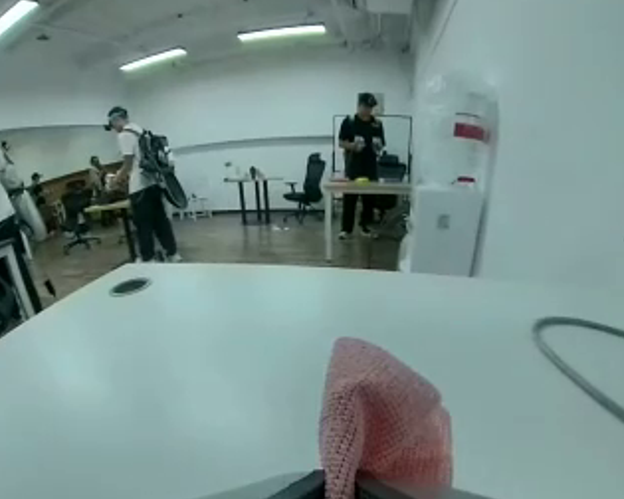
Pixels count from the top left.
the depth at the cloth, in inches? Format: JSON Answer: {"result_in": 3.9}
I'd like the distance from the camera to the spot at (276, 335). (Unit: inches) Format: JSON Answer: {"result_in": 11.2}
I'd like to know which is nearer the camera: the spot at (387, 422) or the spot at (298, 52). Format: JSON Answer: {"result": "spot at (387, 422)"}
